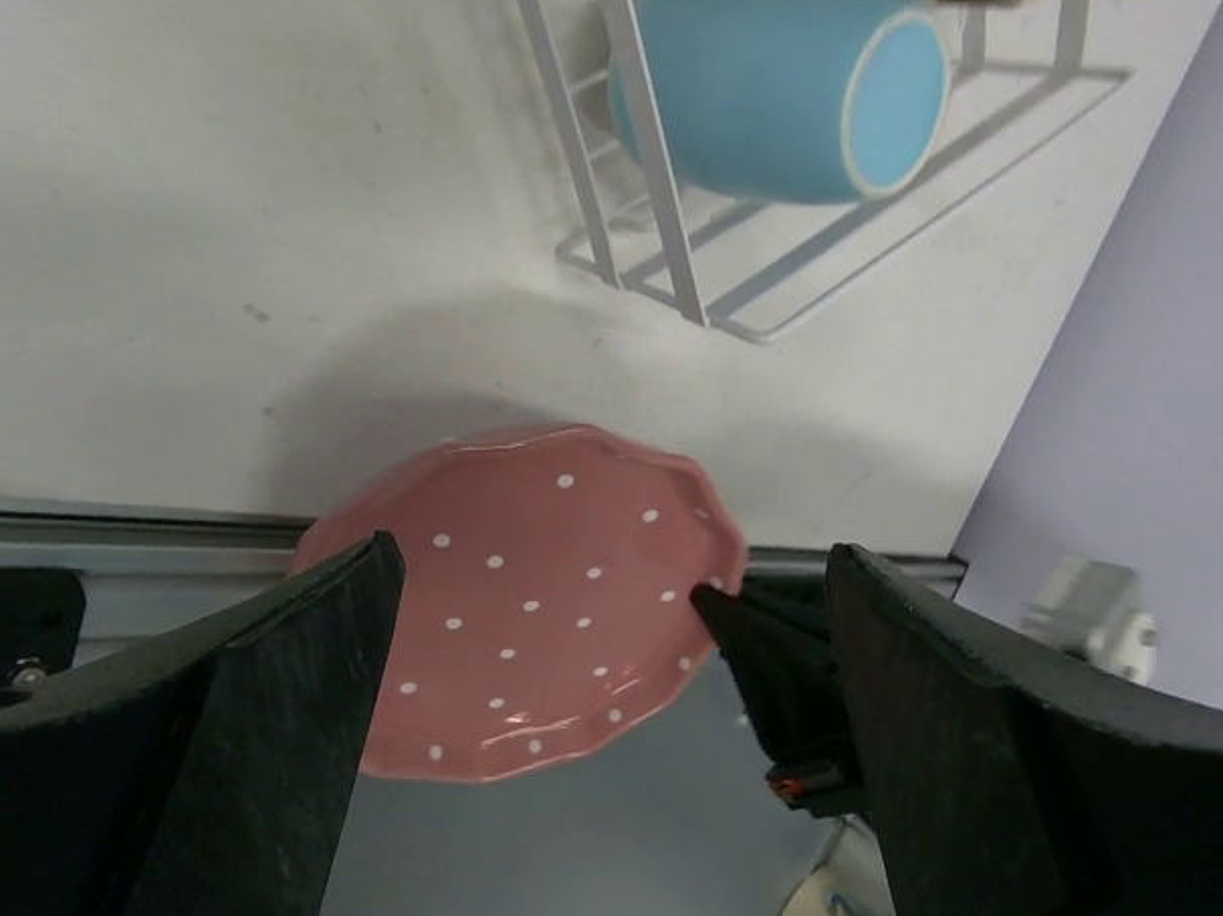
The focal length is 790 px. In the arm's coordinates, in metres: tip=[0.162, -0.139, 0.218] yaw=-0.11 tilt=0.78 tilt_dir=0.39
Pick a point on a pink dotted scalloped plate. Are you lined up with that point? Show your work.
Pink dotted scalloped plate: at (558, 545)
Where the gripper would land, going straight down: (250, 277)
Error right in the image ≈ 0.069 m
Error up in the image ≈ -0.102 m
Image right, in the arm's axes = (cos(yaw), sin(yaw)) = (cos(-0.11), sin(-0.11)) = (0.994, -0.110)
Image up, in the arm's axes = (-sin(yaw), cos(yaw)) = (0.110, 0.994)
Move = error right × image right + error up × image up = 0.069 × (0.994, -0.110) + (-0.102) × (0.110, 0.994) = (0.057, -0.109) m
Goal = tip + move = (0.162, -0.139) + (0.057, -0.109) = (0.219, -0.248) m
Distance to move = √(0.057² + (-0.109)²) = 0.123 m
Lined up (within 0.02 m)? 0.123 ≥ 0.02, so no
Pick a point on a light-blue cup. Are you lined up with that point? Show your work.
Light-blue cup: at (800, 81)
Where the gripper would land, going straight down: (250, 277)
Error right in the image ≈ 0.139 m
Error up in the image ≈ 0.069 m
Image right, in the arm's axes = (cos(yaw), sin(yaw)) = (cos(-0.11), sin(-0.11)) = (0.994, -0.110)
Image up, in the arm's axes = (-sin(yaw), cos(yaw)) = (0.110, 0.994)
Move = error right × image right + error up × image up = 0.139 × (0.994, -0.110) + 0.069 × (0.110, 0.994) = (0.146, 0.053) m
Goal = tip + move = (0.162, -0.139) + (0.146, 0.053) = (0.308, -0.086) m
Distance to move = √(0.146² + 0.053²) = 0.155 m
Lined up (within 0.02 m)? 0.155 ≥ 0.02, so no
